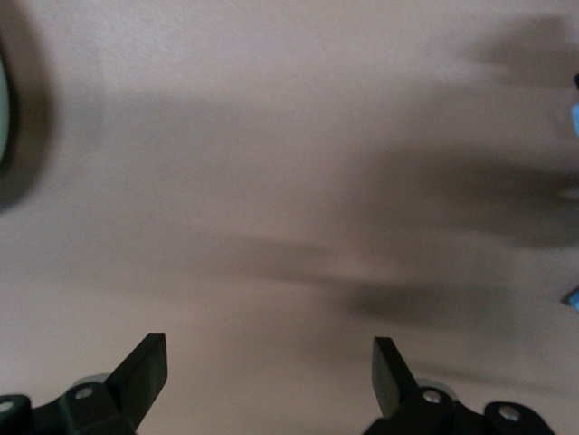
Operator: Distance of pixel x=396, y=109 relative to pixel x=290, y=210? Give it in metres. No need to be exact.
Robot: roughly 0.09 m
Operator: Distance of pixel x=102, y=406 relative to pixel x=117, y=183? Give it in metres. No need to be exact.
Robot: roughly 0.17 m
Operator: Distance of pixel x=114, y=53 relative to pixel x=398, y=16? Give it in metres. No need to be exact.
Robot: roughly 0.17 m
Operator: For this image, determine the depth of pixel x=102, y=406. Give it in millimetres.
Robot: roughly 104 mm
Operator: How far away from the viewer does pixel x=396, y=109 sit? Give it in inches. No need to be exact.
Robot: roughly 8 in
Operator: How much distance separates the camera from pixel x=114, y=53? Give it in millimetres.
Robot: roughly 215 mm
